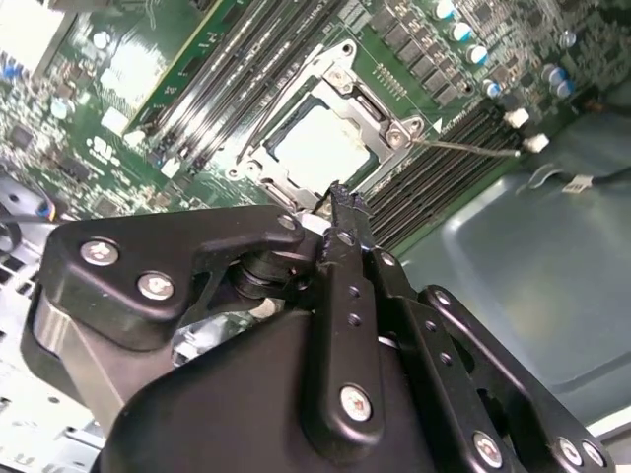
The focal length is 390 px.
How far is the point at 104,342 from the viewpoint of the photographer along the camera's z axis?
6.6 cm

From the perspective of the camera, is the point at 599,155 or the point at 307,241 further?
the point at 599,155

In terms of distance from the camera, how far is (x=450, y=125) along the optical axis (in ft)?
0.72

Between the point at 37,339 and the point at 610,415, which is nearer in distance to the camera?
the point at 37,339

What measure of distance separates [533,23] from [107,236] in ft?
0.72

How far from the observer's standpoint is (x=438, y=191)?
240 millimetres

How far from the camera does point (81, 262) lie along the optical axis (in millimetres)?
65

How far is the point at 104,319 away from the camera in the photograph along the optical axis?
0.07m

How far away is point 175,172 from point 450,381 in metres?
0.18

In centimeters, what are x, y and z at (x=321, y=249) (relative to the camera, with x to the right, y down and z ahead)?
(0.2, 0.4, 11.4)

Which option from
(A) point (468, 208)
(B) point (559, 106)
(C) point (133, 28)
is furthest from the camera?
(A) point (468, 208)

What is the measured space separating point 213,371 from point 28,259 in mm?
283

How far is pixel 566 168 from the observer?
0.21m

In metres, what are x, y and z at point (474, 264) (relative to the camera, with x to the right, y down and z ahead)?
(0.089, 0.017, 0.216)

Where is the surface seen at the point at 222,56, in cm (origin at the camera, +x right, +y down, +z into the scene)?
(-4.6, -9.0, 19.7)

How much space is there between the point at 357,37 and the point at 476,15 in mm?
59

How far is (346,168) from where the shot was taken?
22.5cm

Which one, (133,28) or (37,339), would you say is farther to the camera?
(133,28)

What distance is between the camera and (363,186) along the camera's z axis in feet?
0.78

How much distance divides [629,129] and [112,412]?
23.6 cm

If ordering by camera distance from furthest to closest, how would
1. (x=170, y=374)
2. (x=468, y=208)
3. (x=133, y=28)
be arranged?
(x=468, y=208)
(x=133, y=28)
(x=170, y=374)

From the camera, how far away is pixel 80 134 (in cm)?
22.1

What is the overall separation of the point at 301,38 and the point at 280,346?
0.17 metres
